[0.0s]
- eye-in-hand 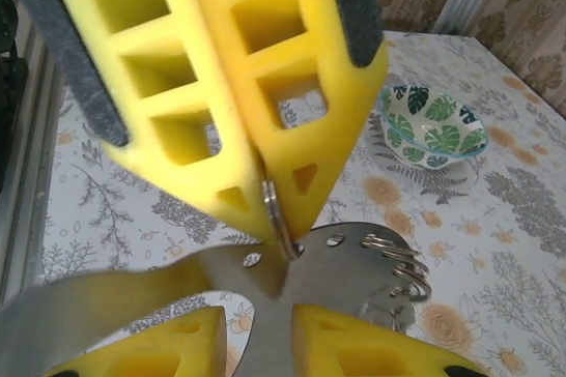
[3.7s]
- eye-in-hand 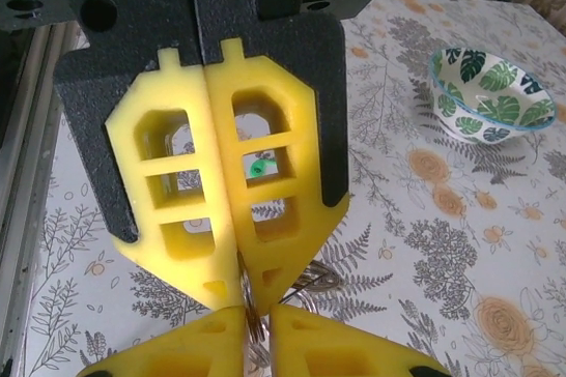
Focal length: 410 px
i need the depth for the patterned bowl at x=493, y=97 0.427 m.
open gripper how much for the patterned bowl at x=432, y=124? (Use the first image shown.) 0.119 m.
